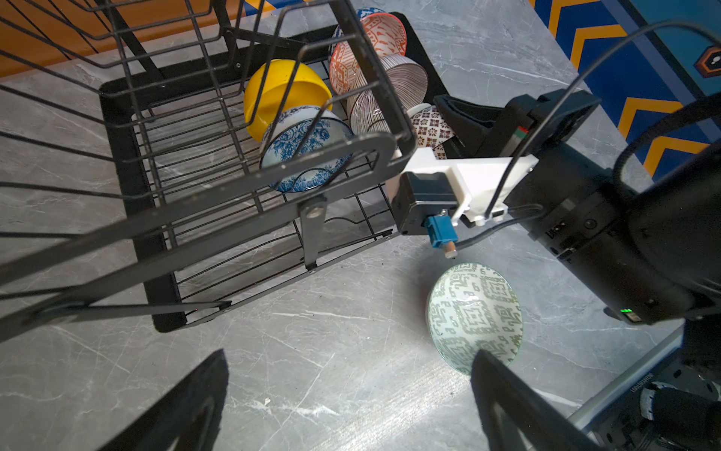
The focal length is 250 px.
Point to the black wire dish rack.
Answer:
(128, 164)

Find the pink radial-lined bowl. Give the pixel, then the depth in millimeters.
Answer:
[409, 81], 339 millimeters

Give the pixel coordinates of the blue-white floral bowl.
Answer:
(304,149)

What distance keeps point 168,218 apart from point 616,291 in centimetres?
22.8

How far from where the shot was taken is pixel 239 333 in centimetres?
31.0

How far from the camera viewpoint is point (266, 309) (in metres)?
0.32

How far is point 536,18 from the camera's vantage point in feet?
1.67

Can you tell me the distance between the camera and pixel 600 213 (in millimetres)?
147

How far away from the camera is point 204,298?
1.025 feet

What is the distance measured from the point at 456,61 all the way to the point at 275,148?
389mm

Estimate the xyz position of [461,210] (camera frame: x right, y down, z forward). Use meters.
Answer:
(0.064, -0.005, 0.147)

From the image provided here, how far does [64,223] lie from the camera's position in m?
0.31

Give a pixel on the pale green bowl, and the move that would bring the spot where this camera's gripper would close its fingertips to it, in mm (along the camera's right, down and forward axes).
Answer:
(474, 312), offset (167, 66, 248)

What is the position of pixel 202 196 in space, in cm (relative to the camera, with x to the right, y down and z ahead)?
(-4.9, -0.7, 8.2)

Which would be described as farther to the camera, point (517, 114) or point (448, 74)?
point (448, 74)

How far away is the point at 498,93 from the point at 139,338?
63.4 cm

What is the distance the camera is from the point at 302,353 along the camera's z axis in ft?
1.03

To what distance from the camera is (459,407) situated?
32.1cm

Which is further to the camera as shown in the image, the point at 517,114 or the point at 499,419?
the point at 517,114

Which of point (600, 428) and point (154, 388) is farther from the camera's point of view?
point (600, 428)

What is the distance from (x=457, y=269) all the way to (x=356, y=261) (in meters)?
0.13
